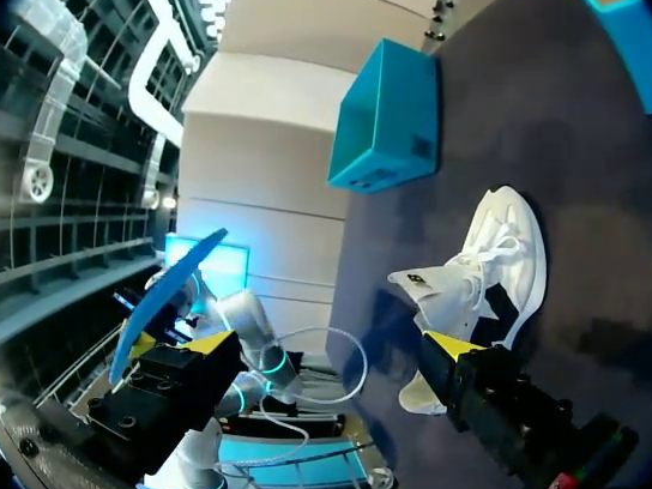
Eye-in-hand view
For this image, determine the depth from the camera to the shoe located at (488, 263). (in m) Approximately 0.214 m.
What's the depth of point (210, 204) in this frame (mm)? Approximately 1866 mm.
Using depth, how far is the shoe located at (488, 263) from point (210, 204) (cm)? Approximately 201.0 cm.
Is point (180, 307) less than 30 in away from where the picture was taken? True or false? True.
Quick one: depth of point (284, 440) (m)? Approximately 2.027 m.
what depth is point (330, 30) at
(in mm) Approximately 1507 mm.
